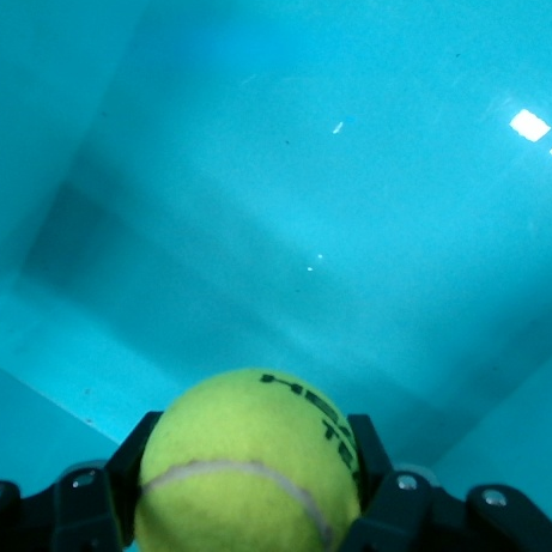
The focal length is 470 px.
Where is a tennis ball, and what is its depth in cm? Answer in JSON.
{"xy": [249, 465], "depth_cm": 11.2}
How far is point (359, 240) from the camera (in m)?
0.193
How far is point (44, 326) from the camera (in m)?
0.227
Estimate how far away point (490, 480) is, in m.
0.193
